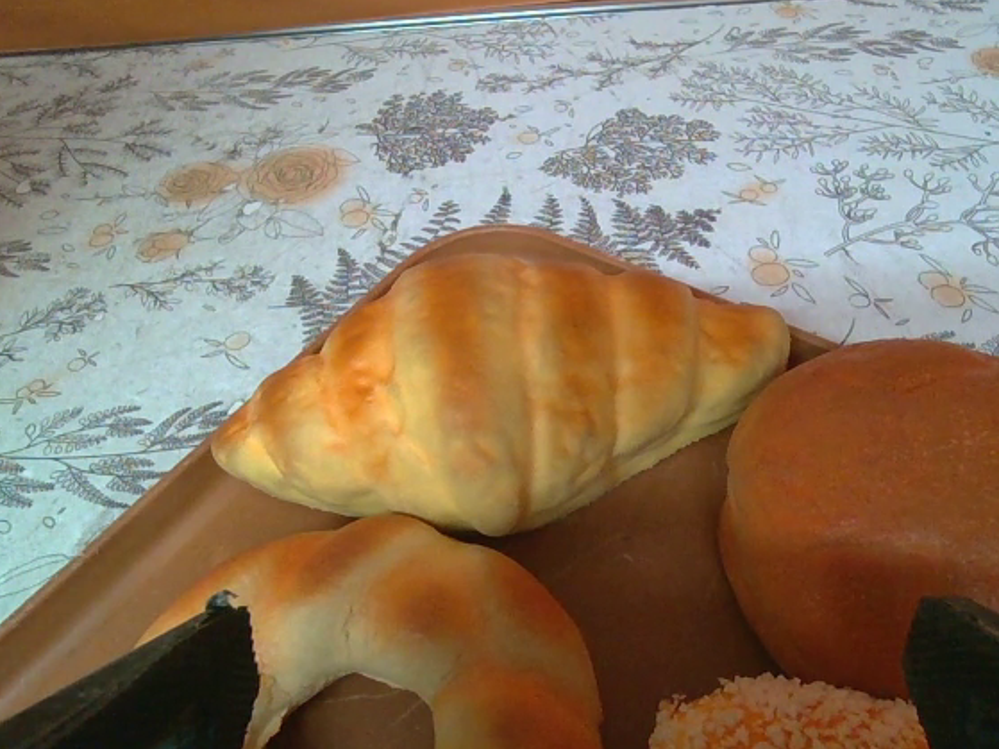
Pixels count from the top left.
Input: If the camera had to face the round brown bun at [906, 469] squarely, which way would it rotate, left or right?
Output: right
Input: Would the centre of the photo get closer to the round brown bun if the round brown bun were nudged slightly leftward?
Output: yes
